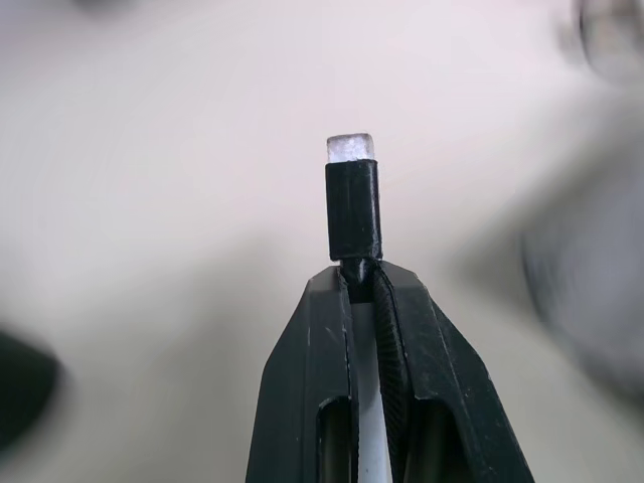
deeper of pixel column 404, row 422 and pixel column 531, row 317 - pixel column 531, row 317
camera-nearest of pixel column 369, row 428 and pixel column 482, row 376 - pixel column 482, row 376
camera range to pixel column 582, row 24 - 292 millimeters
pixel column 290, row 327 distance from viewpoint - 72 millimeters
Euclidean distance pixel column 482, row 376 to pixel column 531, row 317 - 135 millimeters
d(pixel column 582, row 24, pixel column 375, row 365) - 329 millimeters
